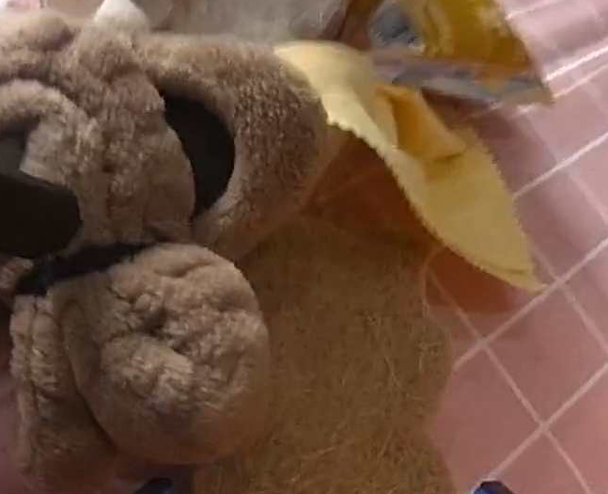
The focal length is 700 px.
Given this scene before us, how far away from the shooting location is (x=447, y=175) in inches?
10.91

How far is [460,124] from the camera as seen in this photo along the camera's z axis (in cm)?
29.2

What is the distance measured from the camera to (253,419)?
0.166 m

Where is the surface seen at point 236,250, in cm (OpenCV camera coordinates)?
(-1.9, 0.1, 19.4)

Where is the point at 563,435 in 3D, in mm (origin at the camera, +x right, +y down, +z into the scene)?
(100, 71, 253)

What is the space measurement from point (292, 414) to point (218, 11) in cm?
13.0

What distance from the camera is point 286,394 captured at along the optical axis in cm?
20.8

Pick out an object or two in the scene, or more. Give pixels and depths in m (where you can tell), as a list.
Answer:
- slipper [114,165]: 0.171 m
- yellow cloth [433,165]

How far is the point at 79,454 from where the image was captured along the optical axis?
0.555ft

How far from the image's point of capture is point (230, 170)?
18.6cm

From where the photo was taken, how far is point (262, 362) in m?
0.167

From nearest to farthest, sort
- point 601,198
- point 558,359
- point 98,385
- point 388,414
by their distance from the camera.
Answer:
point 98,385 < point 388,414 < point 558,359 < point 601,198

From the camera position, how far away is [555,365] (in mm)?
265

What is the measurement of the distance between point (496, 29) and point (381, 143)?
0.315ft

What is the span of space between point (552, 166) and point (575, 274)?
0.053m

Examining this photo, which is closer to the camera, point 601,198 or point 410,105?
point 410,105

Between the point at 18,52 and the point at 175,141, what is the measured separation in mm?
51

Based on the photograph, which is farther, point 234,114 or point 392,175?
point 392,175
